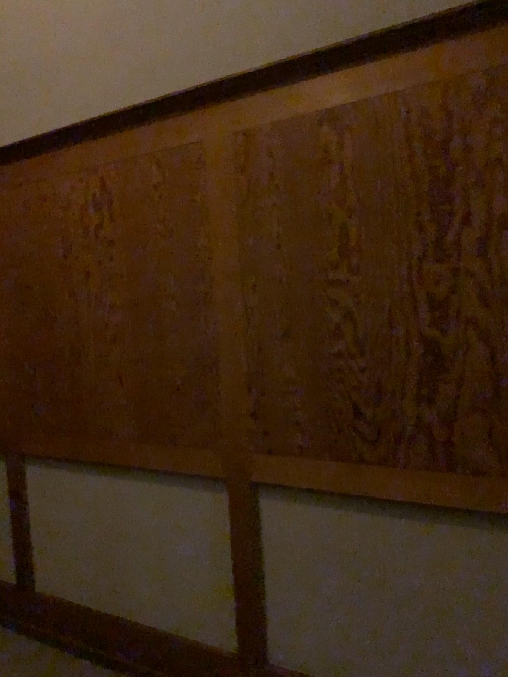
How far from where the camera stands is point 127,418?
2289mm

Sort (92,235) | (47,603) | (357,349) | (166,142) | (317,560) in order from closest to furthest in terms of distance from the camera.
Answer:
(357,349)
(317,560)
(166,142)
(92,235)
(47,603)

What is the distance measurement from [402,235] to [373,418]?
0.56m

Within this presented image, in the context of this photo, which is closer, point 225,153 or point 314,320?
point 314,320

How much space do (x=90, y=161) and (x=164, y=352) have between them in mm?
846

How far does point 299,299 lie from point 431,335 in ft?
1.44

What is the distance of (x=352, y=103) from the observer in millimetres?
1715

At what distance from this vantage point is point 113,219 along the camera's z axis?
2.25m

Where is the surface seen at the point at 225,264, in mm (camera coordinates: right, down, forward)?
(-98, -233, 1988)

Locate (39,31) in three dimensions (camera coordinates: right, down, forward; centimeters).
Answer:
(-92, -129, 245)

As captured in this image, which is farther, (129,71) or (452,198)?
(129,71)

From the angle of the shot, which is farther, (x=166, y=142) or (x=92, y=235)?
(x=92, y=235)

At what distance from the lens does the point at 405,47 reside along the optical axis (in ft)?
5.32

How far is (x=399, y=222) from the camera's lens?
1659 mm

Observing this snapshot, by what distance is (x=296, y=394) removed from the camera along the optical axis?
1.88 m

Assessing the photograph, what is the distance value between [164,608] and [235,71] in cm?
205

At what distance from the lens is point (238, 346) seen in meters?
1.99

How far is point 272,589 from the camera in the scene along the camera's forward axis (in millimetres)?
2008

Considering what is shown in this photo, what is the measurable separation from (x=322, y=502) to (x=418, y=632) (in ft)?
1.54

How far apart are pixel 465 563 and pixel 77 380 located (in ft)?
5.38

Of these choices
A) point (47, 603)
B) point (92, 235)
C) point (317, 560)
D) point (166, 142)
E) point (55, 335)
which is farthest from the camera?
point (47, 603)

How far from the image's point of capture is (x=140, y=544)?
7.66 ft

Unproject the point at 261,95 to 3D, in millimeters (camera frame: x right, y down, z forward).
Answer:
(30, -776, 1867)
